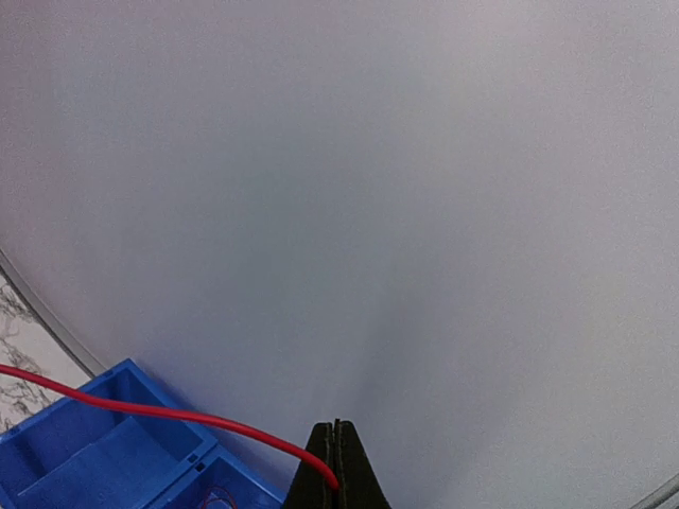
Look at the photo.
- Can you tell if the spot at 483,332 is more than 12 cm away from the camera?
- yes
- Could you figure out which of the spot at 220,74 and the spot at 168,274 is farther away?
- the spot at 168,274
- how much further back is the spot at 208,405 compared to the spot at 365,97
- 16.8 cm
- Which is further into the scene, the spot at 359,54 or the spot at 221,241?
- the spot at 221,241
- how far between the spot at 208,405 and the spot at 221,241
- 21.0 cm
- how far is it the spot at 365,97 to the spot at 359,54
- 2.7 cm
- Please compute the straight-line distance between the spot at 168,274 and the spot at 483,332.
- 27.7 cm
